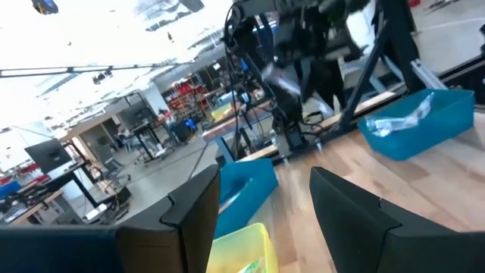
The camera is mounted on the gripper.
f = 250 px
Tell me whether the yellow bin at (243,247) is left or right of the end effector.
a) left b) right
a
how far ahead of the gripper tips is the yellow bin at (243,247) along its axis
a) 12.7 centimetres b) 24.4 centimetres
b
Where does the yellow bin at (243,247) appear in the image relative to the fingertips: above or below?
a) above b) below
b
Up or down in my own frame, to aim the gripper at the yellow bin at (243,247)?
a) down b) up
a
